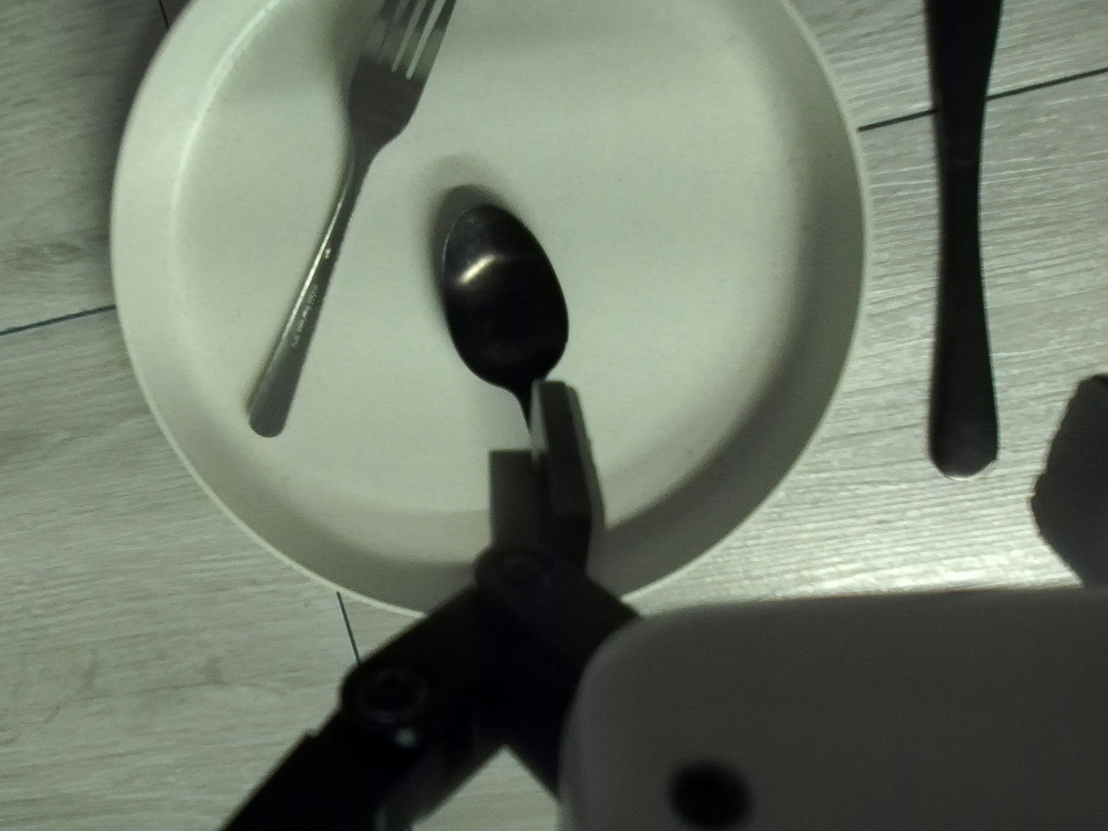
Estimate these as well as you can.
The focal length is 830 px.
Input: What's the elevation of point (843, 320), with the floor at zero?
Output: Roughly 2cm
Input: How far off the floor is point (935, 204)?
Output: Roughly 0cm
